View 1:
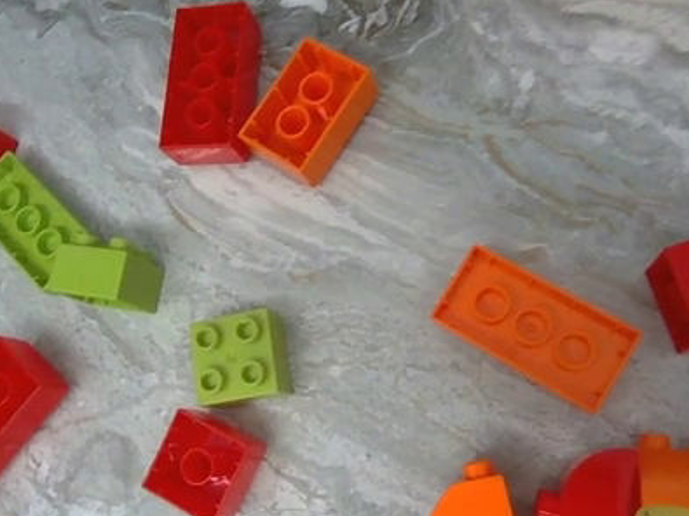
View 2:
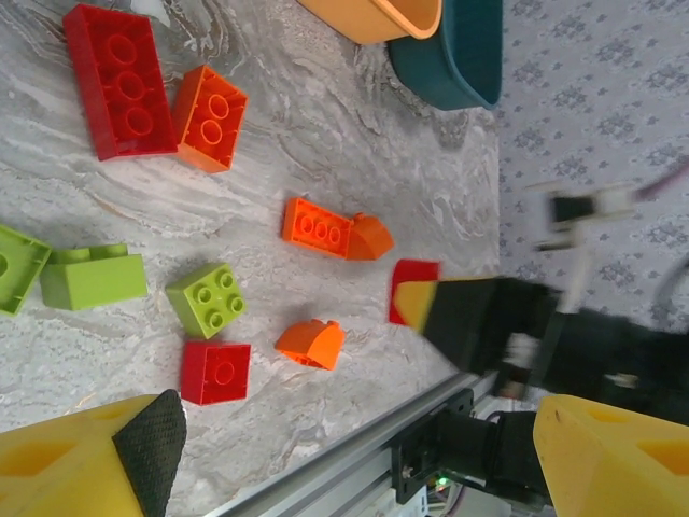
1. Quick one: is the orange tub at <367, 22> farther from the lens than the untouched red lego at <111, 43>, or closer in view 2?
Farther
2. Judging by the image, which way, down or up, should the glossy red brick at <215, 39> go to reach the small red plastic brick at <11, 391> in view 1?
Down
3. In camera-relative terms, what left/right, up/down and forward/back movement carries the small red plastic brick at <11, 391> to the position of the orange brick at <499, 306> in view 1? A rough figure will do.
0.19 metres right; 0.03 metres up; 0.03 metres back
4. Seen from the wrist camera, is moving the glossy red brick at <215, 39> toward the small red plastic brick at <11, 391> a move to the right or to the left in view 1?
Left
